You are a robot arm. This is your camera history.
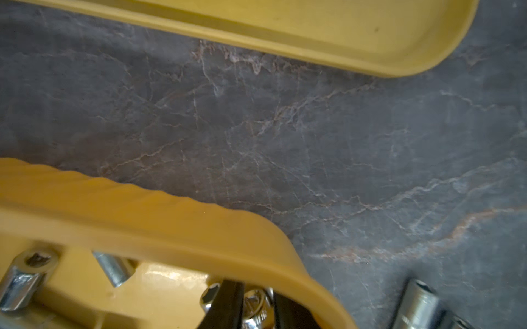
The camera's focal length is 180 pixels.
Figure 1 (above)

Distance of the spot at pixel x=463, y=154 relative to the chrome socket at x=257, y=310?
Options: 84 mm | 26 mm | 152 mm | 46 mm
152 mm
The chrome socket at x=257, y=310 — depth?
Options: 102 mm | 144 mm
102 mm
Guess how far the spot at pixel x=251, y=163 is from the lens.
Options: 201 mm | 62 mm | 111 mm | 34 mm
111 mm
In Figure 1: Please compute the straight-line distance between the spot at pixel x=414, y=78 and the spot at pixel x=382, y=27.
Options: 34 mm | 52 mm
34 mm
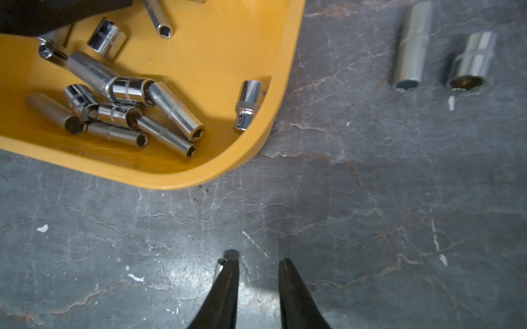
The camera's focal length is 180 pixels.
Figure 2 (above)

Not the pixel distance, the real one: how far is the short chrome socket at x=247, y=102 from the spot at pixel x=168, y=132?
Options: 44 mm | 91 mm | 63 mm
63 mm
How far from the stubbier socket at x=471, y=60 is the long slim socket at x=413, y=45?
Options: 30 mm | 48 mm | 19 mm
30 mm
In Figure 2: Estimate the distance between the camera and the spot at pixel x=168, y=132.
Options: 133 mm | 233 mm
133 mm
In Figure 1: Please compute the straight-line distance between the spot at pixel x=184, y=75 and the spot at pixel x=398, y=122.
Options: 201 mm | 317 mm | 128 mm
128 mm
